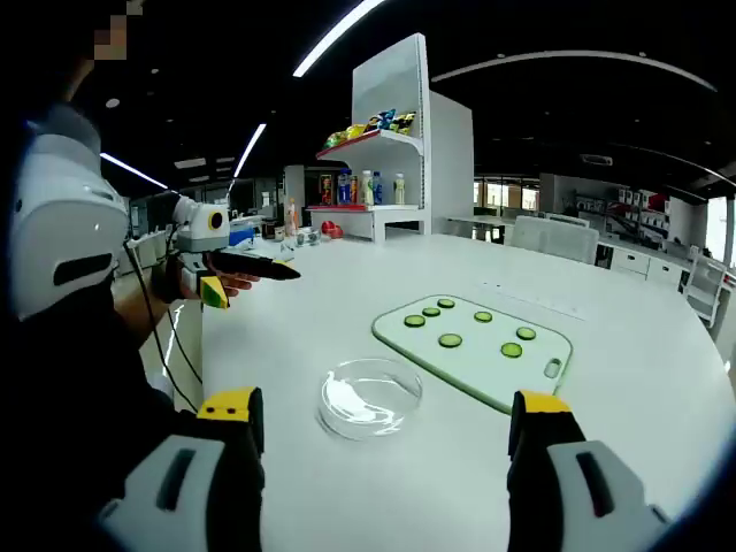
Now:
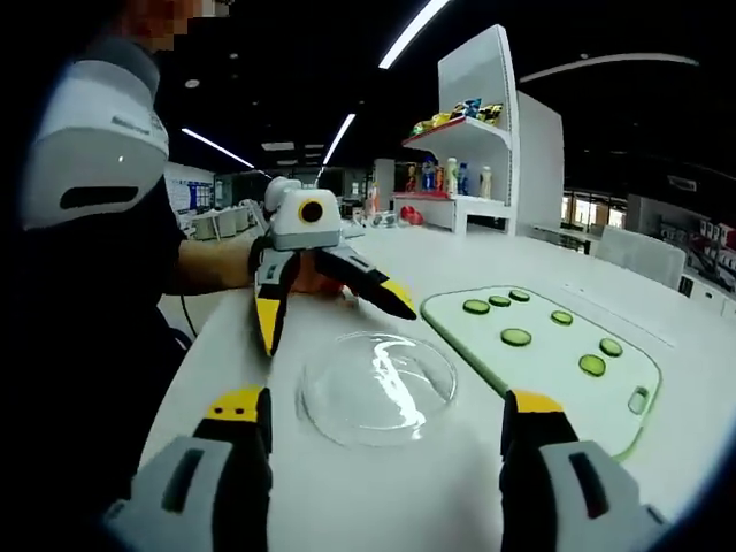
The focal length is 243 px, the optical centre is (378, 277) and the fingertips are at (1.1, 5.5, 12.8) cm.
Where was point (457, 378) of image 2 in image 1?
[420, 380]
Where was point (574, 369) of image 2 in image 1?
[497, 356]
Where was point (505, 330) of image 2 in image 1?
[441, 336]
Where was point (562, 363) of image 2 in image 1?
[488, 353]
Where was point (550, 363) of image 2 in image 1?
[479, 355]
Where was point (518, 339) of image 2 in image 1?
[452, 342]
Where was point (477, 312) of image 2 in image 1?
[416, 325]
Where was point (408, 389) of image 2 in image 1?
[386, 393]
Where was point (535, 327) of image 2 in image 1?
[463, 329]
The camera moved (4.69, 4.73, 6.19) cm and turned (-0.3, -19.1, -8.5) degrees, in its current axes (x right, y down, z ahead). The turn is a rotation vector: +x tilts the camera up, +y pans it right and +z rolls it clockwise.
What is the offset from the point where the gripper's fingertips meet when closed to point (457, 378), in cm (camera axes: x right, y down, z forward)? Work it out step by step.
Match in image 1: (420, 380)
Lens distortion: too large to triangulate
Depth ≈ 17.2 cm
Right of the camera ≈ 6.1 cm
Down from the camera ≈ 8.0 cm
From the fingertips = (right, down, depth) - fingertips = (6.1, 8.0, 17.2) - (1.1, 5.5, 12.8) = (5.0, 2.5, 4.4) cm
Between the fingers? no
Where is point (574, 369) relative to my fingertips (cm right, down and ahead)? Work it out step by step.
Match in image 1: (497, 356)
Lens distortion: too large to triangulate
Depth ≈ 15.3 cm
Right of the camera ≈ 17.5 cm
Down from the camera ≈ 8.3 cm
From the fingertips = (right, down, depth) - fingertips = (17.5, 8.3, 15.3) - (1.1, 5.5, 12.8) = (16.4, 2.8, 2.5) cm
Between the fingers? no
